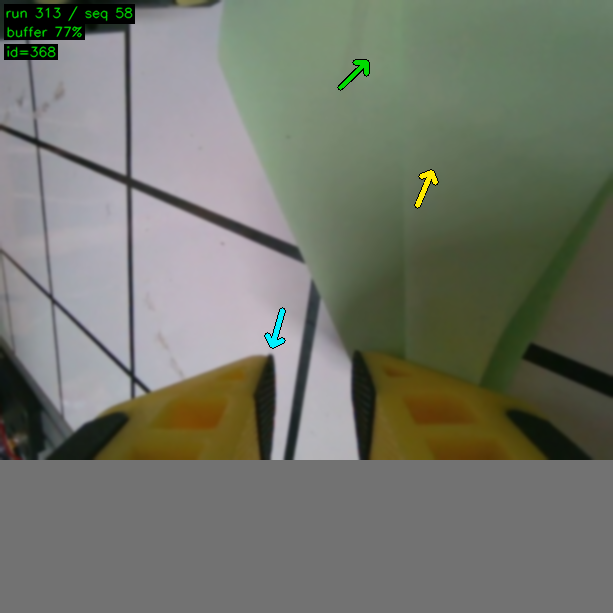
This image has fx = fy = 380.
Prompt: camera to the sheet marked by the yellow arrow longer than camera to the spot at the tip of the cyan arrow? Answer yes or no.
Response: No

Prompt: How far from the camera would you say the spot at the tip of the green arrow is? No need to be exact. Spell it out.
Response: Eighty-five millimetres

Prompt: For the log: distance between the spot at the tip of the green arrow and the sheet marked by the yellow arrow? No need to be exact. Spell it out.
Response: Twenty-nine millimetres

